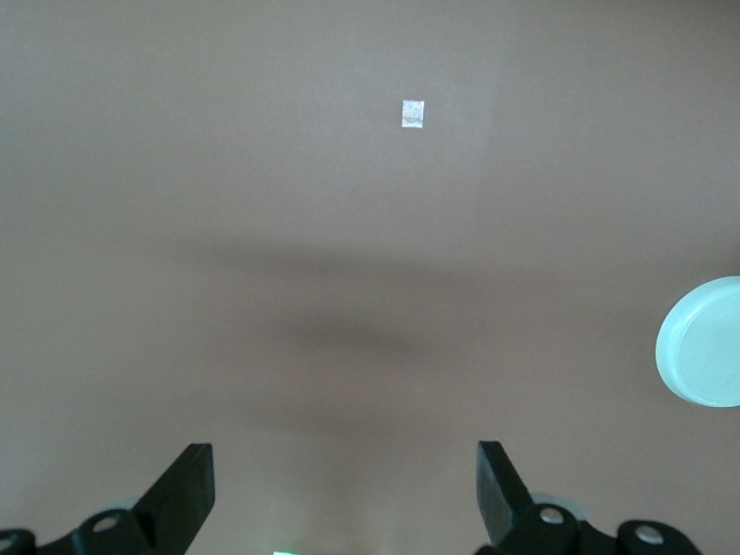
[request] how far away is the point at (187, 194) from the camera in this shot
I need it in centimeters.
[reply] About 53.6 cm.
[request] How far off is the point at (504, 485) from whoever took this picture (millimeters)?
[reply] About 120 mm.
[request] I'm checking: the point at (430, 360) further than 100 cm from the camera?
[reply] No.
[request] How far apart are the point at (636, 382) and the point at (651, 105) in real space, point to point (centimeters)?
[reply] About 35.0 cm.
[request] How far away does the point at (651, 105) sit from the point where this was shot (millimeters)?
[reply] About 509 mm.
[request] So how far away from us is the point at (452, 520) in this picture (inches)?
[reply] About 25.7 in.
